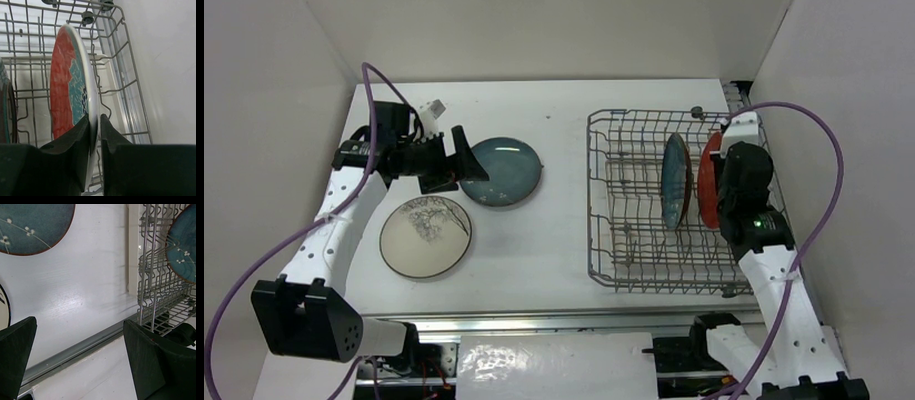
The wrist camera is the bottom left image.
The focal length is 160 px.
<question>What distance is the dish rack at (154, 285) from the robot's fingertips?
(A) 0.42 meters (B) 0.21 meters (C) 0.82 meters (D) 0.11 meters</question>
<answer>A</answer>
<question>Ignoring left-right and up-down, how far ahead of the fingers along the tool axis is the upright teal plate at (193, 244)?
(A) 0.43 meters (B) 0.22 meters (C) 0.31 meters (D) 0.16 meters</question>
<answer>C</answer>
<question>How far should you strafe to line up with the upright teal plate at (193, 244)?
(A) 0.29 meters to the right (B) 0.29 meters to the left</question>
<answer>A</answer>
